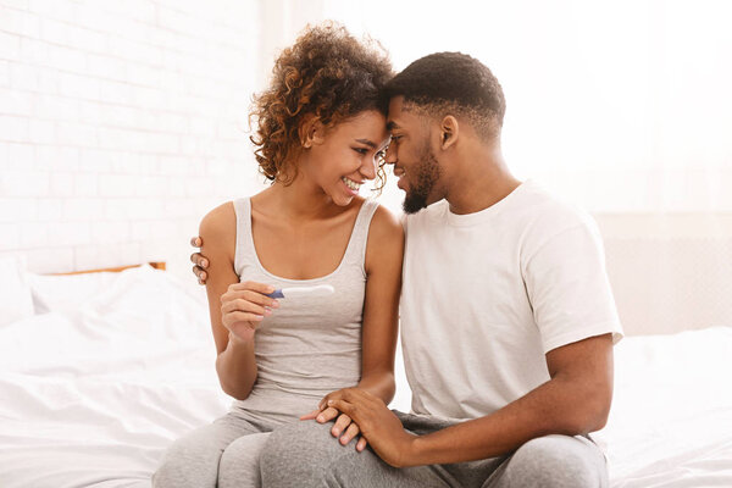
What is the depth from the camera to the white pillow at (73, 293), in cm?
230.3
